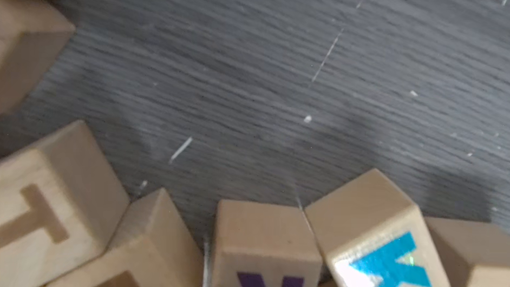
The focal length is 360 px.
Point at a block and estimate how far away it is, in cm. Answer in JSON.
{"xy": [32, 220], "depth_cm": 8.6}
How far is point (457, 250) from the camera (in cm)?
11.1
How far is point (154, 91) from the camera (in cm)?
11.1
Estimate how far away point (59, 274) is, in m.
0.090
